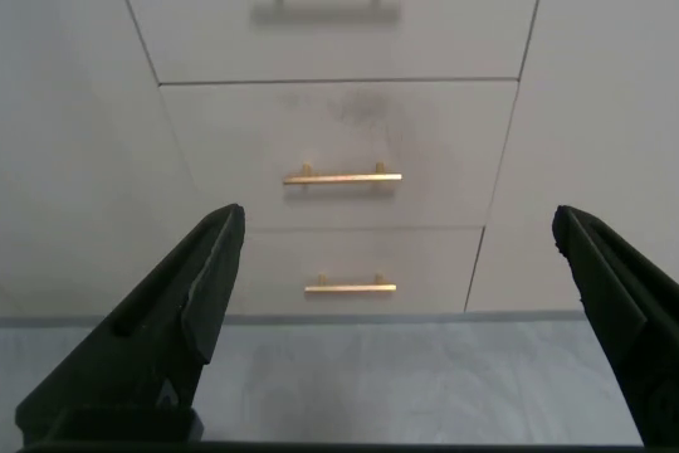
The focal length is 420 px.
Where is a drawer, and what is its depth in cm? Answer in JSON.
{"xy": [215, 39], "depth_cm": 42.5}
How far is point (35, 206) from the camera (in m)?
0.583
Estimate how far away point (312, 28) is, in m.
0.421
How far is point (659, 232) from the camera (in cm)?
66.0
